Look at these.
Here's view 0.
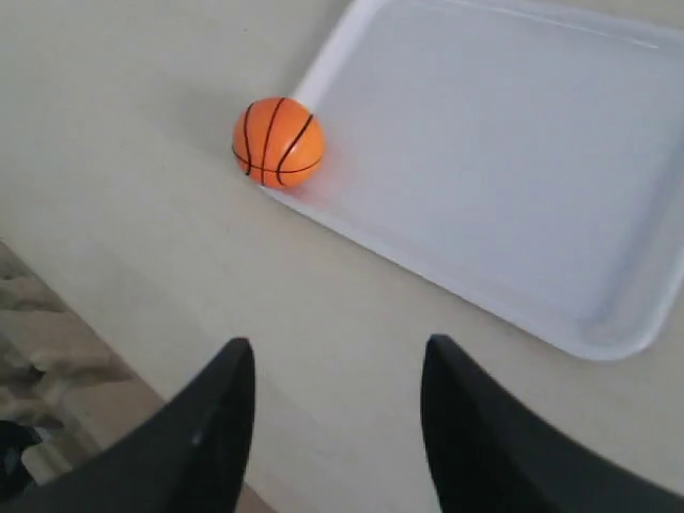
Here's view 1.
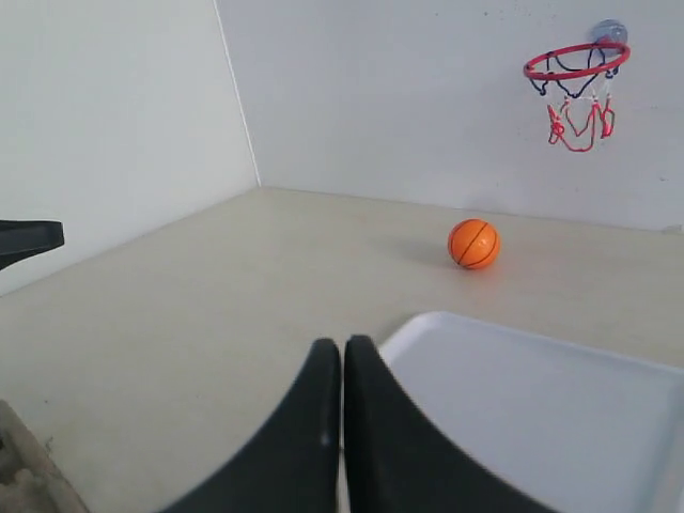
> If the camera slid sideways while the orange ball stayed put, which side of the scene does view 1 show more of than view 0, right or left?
left
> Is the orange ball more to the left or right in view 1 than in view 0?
right
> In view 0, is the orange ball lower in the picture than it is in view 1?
no
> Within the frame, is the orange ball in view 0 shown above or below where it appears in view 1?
above
